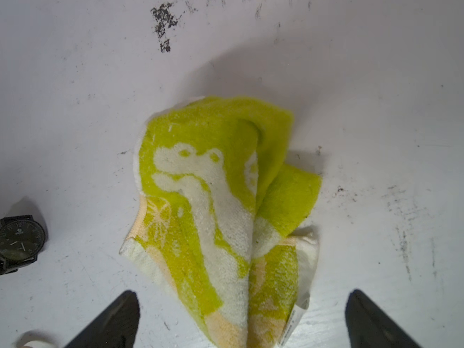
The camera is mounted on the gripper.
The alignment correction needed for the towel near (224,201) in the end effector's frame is 1.2 cm to the left and 0.6 cm up.
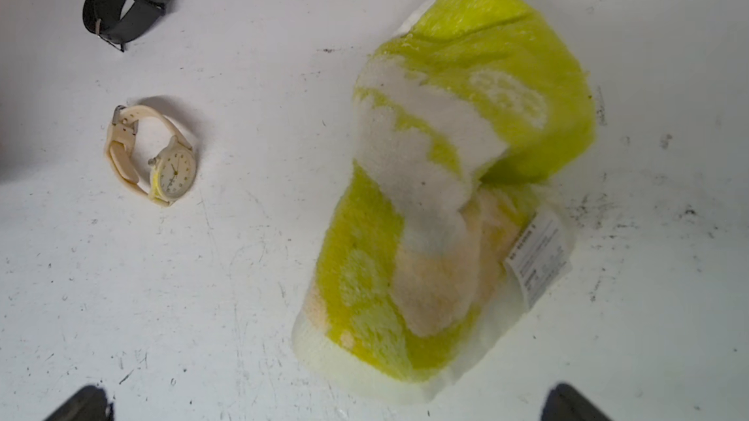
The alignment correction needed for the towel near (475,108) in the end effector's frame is 5.1 cm to the right and 3.3 cm up.
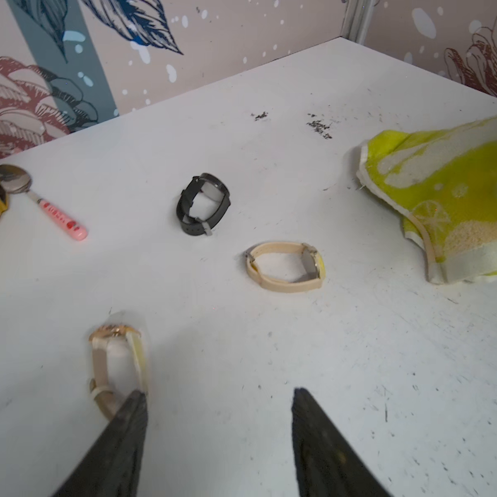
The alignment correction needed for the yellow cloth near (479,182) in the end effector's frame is 21.3 cm to the right and 2.7 cm up.
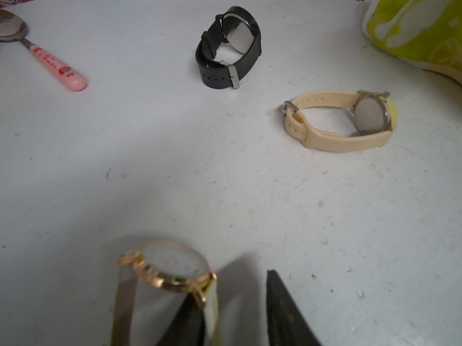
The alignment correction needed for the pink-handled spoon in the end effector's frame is 24.8 cm to the left and 12.3 cm up.
